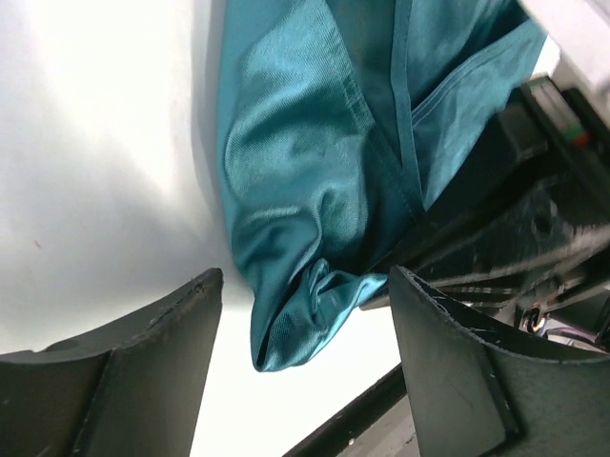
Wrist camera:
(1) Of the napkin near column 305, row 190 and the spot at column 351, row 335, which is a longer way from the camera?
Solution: The spot at column 351, row 335.
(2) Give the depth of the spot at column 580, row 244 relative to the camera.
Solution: 4.9 inches.
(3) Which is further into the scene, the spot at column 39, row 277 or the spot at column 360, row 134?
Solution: The spot at column 360, row 134.
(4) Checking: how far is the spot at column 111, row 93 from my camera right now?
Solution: 4.2 inches.
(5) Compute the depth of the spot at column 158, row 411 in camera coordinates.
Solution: 3.5 inches.
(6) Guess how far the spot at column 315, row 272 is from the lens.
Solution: 6.4 inches.
